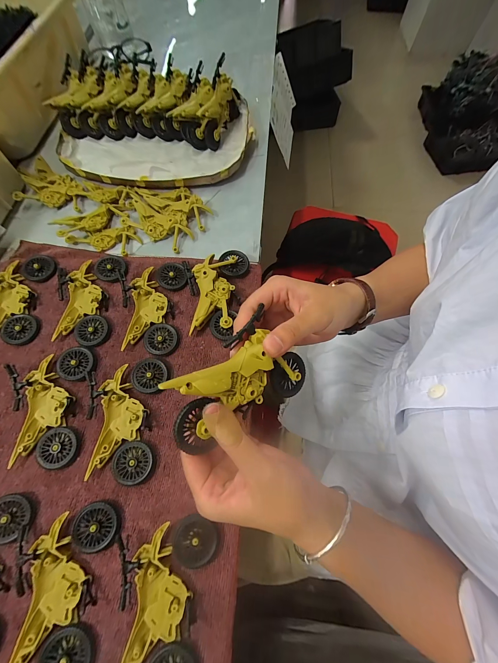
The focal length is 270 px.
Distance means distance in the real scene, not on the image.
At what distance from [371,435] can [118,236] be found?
1.354 feet

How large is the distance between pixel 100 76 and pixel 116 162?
0.135m

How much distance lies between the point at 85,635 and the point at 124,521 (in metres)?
0.074

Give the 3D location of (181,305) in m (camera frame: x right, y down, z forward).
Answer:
(-0.082, -0.031, 0.321)

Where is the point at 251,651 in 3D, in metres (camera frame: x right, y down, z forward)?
(0.004, 0.448, 0.370)

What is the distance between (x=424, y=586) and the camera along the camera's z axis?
0.200 meters

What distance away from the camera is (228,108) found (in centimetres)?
42.6

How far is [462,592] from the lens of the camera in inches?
7.64

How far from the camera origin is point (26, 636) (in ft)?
0.662

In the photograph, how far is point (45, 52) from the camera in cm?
41.2

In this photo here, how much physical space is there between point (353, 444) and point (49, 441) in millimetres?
335

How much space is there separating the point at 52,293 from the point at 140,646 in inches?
13.87

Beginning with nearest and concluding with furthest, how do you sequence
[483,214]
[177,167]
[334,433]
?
[483,214]
[334,433]
[177,167]

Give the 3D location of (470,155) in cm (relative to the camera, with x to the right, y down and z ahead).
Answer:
(123.0, -98.0, 147.3)

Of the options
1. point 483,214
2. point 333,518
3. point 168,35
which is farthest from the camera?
point 168,35

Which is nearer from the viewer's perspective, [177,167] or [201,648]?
[201,648]

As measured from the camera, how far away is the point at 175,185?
389 millimetres

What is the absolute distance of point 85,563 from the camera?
22.5 cm

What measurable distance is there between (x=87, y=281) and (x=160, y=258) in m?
0.093

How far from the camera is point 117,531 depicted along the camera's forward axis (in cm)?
23.2

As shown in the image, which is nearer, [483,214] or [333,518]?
[333,518]

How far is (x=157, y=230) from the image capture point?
360 mm

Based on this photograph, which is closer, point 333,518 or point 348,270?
point 333,518
